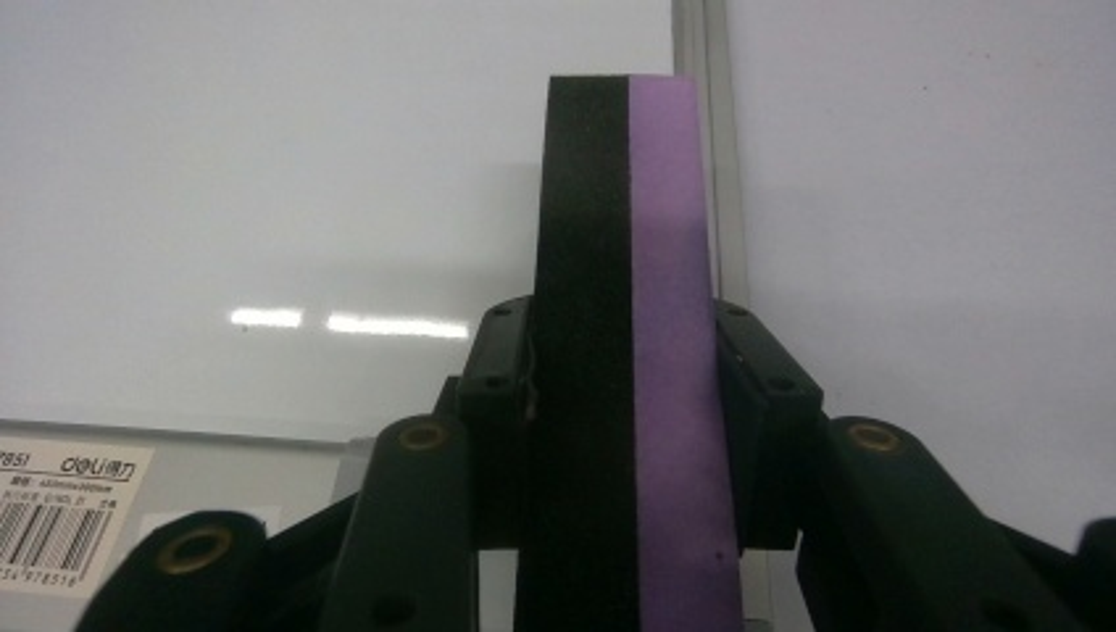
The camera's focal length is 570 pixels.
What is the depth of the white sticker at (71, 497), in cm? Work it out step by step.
Real size ≈ 3.4 cm
Edge pixels: (64, 596), (76, 444)
Size in the image = √((76 − 64)² + (596 − 444)²) = 152 px
Distance = focal length × real size ÷ size in the image = 570 × 3.4 ÷ 152 = 12.8 cm
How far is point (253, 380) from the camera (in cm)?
14.5
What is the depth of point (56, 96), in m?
0.193
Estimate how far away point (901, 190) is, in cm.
16.4
